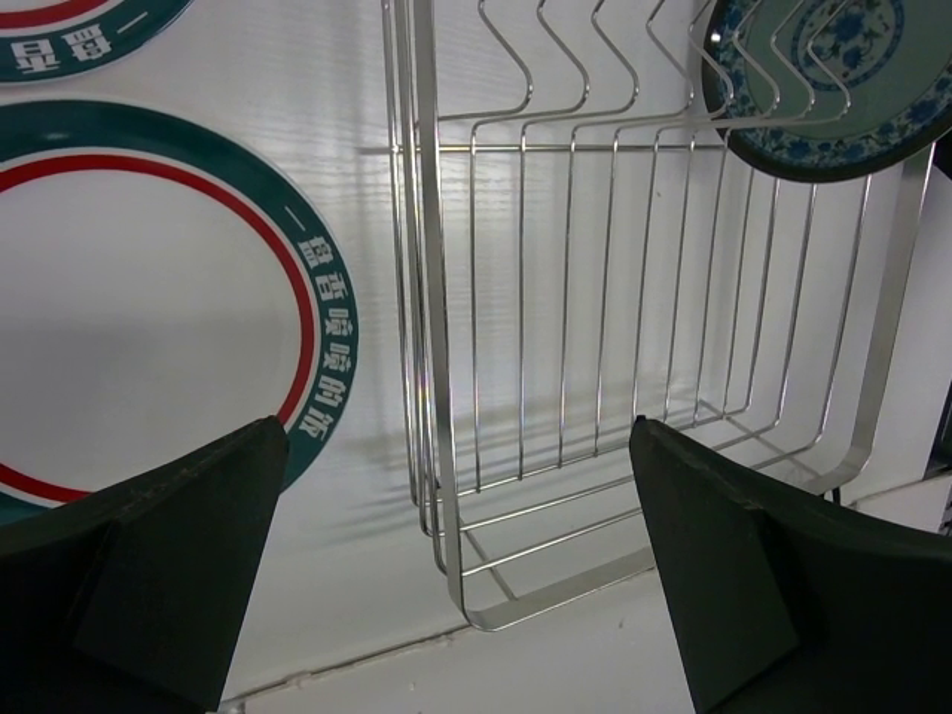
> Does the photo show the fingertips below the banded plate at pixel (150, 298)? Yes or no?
Yes.
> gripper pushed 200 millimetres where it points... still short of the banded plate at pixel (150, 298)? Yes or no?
no
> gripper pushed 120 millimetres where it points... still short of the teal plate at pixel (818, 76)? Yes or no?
yes
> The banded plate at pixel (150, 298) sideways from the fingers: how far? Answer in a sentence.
The side offset from the fingertips to the banded plate at pixel (150, 298) works out to 140 millimetres to the left.
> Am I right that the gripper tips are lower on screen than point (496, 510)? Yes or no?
No.
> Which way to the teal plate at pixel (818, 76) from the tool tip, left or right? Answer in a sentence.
To line up with the teal plate at pixel (818, 76), the gripper must shift right.
